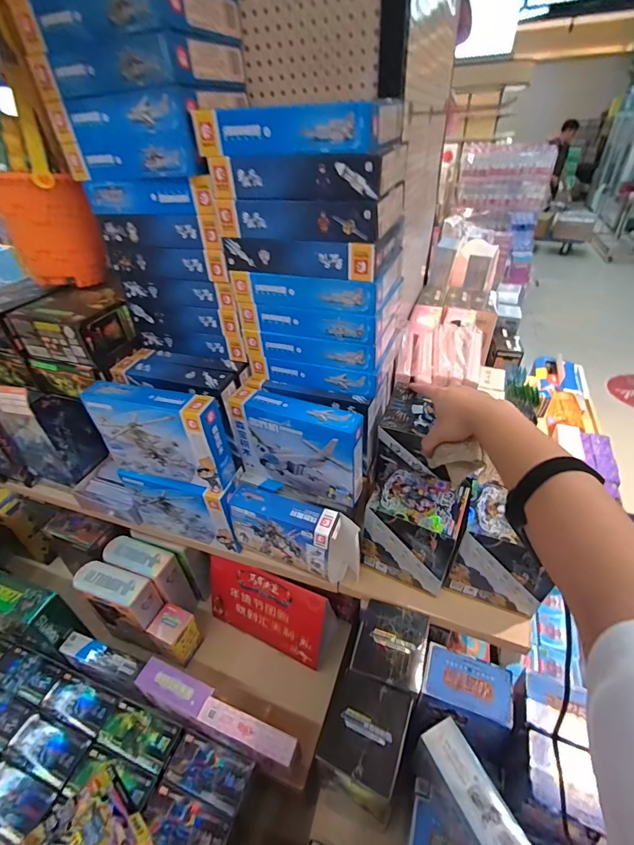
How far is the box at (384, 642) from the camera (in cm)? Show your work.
Opposite edges: (403, 608), (386, 684)
True size ≈ 11.9 cm
Apparent size = √((403 - 386)² + (684 - 608)²) = 78 px
Focal length ≈ 390 px
Depth = focal length × true size / apparent size = 390 × 11.9 / 78 = 59.5 cm
